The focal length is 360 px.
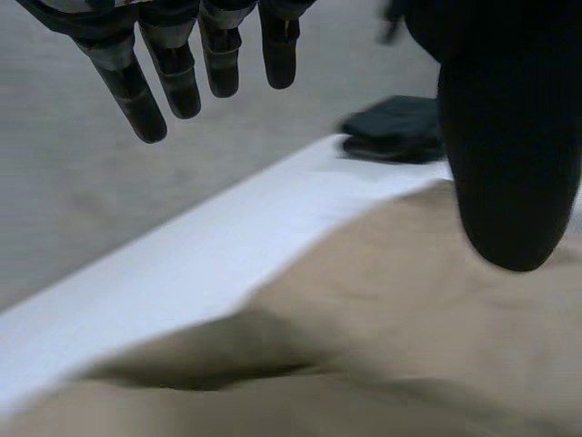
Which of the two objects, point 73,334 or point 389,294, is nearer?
point 389,294

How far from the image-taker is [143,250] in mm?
598

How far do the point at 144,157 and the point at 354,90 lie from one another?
2.120 feet

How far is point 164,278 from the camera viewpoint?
1.542ft

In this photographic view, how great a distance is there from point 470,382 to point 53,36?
715mm

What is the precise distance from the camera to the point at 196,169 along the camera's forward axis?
751 millimetres

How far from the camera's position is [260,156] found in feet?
2.804

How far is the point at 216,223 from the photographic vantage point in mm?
601

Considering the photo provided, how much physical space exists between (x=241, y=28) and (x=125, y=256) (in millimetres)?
542

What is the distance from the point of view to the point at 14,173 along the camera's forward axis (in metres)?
0.550

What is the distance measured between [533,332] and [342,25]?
0.967m

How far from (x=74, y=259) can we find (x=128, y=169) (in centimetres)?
18.5

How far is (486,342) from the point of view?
233 mm

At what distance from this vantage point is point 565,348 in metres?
0.215

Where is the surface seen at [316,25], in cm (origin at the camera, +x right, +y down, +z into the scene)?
(6.5, -50.6, 91.8)

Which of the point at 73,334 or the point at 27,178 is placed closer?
the point at 73,334

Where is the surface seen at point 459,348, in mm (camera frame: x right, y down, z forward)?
(111, 84, 235)

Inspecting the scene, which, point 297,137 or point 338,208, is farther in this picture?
point 297,137

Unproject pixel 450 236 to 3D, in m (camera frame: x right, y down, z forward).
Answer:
(0.157, 0.015, 0.352)

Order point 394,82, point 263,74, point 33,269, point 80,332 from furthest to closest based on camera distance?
point 394,82 → point 263,74 → point 33,269 → point 80,332

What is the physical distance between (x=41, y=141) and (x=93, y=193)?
0.364 feet

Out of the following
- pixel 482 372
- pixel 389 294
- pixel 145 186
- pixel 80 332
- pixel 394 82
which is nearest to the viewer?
pixel 482 372

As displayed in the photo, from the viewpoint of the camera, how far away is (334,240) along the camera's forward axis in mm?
401
